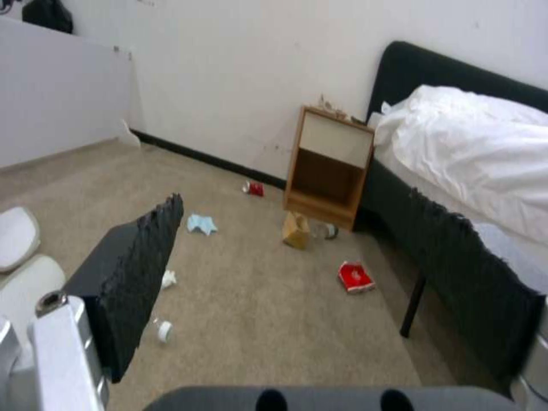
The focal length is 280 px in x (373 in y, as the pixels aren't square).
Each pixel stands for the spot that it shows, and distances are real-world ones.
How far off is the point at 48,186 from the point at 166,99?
86.5 centimetres

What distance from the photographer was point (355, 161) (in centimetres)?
147.8

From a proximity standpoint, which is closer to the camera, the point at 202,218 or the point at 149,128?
the point at 202,218

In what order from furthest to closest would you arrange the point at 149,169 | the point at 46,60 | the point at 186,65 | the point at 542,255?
the point at 186,65
the point at 149,169
the point at 46,60
the point at 542,255

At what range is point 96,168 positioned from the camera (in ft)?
4.228

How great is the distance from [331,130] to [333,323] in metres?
0.830

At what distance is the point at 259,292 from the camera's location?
888 millimetres

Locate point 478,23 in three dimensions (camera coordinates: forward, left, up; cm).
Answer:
(156.3, -115.9, 77.6)

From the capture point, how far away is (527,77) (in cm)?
161.6

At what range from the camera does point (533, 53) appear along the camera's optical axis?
62.41 inches

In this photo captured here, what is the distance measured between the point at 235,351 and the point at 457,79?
1.686m

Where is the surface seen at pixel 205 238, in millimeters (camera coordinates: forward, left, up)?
(1061, 266, -96)

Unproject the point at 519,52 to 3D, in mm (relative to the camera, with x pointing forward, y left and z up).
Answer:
(1587, -1414, 660)

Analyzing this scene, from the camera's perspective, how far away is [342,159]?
148.1cm

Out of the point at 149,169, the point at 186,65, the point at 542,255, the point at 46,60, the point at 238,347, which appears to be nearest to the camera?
the point at 542,255

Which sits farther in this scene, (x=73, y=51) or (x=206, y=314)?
(x=73, y=51)

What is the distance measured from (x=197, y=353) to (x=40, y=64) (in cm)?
110.3

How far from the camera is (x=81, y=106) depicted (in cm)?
133.9

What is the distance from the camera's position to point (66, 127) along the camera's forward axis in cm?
126.4

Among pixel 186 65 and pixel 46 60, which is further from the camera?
pixel 186 65

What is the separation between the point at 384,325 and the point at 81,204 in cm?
112.5

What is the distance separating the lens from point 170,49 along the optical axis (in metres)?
1.694

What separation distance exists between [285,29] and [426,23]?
812 millimetres
